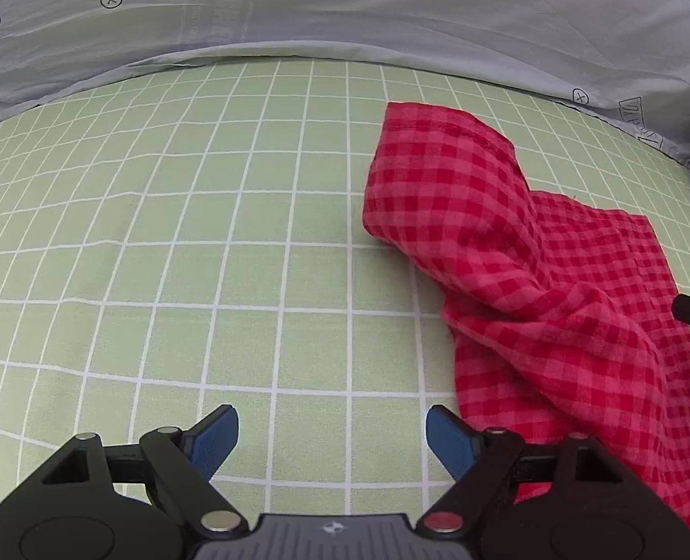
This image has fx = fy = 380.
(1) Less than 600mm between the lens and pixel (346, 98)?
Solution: yes
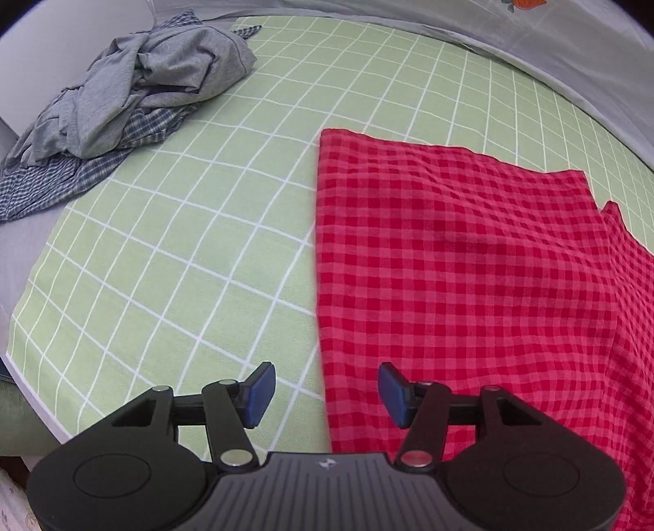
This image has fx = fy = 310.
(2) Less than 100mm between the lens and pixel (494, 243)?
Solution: no
